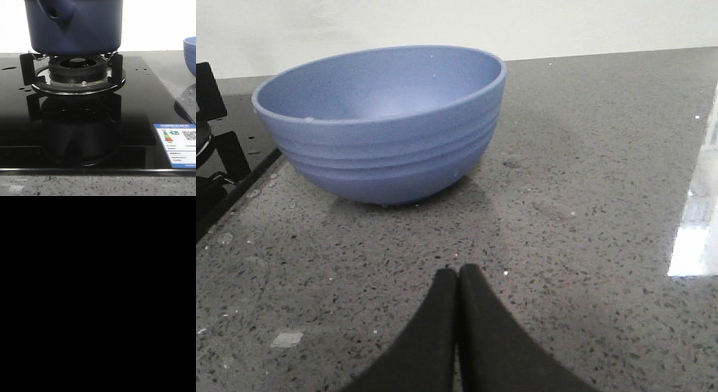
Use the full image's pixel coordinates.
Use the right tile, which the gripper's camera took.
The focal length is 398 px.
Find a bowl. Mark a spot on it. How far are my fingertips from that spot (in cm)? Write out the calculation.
Where the fingertips would meet: pixel (462, 295), depth ≈ 11.7 cm
Bowl: pixel (382, 122), depth ≈ 18.1 cm
Ahead = object depth − fingertip depth = 18.1 − 11.7 = 6.4 cm
Right of the fingertips ≈ -3.6 cm
Down from the fingertips ≈ -6.1 cm
Total distance = √(ahead² + right² + down²) = √(6.4² + (-3.6)² + (-6.1)²) = 9.5 cm
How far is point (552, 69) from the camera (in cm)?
48.4
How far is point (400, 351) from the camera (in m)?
0.073
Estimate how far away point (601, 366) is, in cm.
15.1
